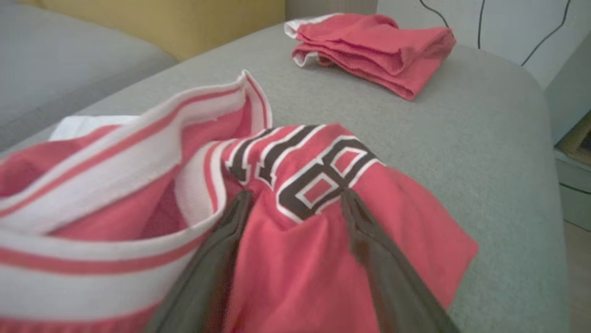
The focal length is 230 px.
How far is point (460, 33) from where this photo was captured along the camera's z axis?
0.598 metres

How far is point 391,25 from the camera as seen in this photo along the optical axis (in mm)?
311

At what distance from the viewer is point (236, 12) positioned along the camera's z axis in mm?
492

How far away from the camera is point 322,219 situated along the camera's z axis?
8.8 cm

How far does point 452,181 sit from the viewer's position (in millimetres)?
177

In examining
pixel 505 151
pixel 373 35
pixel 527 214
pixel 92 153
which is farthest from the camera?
pixel 373 35

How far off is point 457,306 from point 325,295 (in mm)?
99

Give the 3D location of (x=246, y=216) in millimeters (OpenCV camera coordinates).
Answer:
(-19, 16, 88)

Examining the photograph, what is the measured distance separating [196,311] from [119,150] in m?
0.061

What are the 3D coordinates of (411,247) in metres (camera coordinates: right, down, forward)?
(0.048, 0.030, 0.093)

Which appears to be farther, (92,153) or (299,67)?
(299,67)

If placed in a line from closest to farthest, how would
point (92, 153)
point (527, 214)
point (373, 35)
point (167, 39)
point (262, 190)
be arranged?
point (92, 153) < point (262, 190) < point (527, 214) < point (373, 35) < point (167, 39)

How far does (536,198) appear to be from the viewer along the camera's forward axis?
0.181 m

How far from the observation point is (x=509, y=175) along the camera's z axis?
0.625 feet

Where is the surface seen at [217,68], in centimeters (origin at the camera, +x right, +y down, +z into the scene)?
(-10.0, -13.9, 28.7)

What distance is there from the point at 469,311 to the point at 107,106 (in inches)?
14.18

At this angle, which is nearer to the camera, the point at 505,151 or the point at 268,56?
the point at 505,151

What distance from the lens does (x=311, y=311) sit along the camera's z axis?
0.072 metres

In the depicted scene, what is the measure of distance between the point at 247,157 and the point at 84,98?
453mm

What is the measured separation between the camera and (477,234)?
152mm

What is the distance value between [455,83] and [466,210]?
196mm

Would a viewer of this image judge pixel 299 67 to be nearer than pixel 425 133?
No

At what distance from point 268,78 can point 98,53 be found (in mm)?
406
